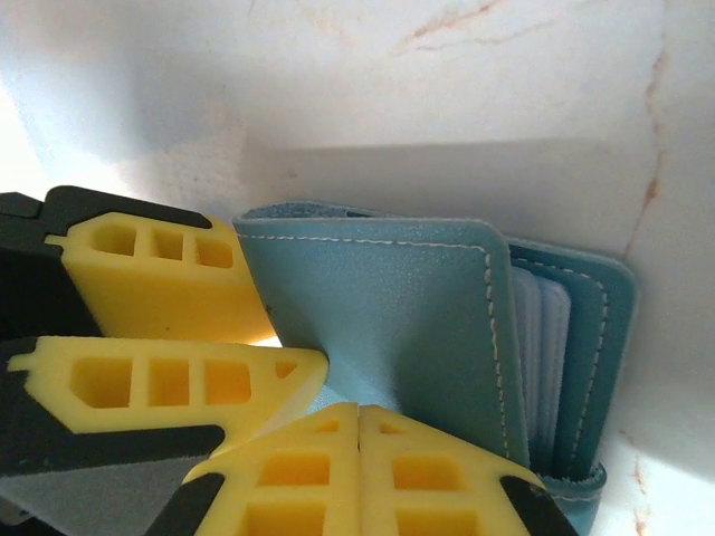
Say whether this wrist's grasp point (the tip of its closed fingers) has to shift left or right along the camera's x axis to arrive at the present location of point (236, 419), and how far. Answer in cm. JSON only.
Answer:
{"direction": "left", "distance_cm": 2.5}

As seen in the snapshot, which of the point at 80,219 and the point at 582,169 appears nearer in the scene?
the point at 582,169

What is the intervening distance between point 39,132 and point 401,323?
21.7 cm

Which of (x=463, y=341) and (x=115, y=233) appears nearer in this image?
(x=463, y=341)

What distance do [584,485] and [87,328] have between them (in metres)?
0.12

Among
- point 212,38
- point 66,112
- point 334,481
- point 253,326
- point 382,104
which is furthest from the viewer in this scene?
point 66,112

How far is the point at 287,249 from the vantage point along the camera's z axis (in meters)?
0.09

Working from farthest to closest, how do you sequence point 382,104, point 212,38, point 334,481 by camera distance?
point 212,38, point 382,104, point 334,481

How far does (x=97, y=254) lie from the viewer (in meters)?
0.10

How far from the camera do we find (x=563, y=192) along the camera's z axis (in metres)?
0.07

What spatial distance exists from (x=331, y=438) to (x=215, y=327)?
0.203ft

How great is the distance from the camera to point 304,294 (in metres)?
0.10

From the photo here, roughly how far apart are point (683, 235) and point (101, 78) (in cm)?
16.9

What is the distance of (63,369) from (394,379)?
0.06 m

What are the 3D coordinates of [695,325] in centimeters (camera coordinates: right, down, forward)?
(5.2, 0.9, 6.6)

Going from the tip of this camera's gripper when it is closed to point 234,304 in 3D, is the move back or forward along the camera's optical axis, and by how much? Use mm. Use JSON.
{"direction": "forward", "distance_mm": 25}

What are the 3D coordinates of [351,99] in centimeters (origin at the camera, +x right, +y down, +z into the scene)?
(-0.1, -3.4, 8.8)

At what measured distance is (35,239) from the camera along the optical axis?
0.10 meters

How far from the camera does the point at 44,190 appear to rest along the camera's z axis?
0.24 meters

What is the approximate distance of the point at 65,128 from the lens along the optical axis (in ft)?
0.61

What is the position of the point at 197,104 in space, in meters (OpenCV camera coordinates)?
(-0.043, -0.045, 0.120)

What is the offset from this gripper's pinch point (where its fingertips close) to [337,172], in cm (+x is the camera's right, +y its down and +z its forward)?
(-0.5, -5.5, 0.5)

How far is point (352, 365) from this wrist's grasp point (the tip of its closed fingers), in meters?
0.01

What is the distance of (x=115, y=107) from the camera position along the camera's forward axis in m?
0.15

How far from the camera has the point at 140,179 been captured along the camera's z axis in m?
0.16

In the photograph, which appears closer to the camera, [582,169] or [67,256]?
[582,169]

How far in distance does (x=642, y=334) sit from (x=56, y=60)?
0.20m
